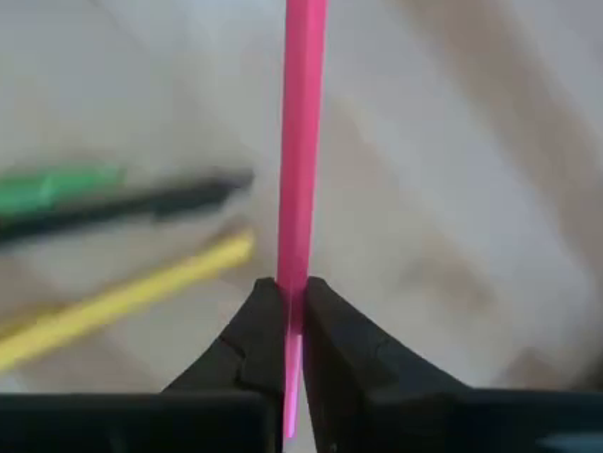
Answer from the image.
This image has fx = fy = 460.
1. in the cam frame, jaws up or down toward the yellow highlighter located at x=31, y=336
down
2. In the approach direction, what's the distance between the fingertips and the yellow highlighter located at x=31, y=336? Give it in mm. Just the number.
61
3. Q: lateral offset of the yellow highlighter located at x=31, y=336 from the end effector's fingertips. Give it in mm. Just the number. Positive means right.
-96
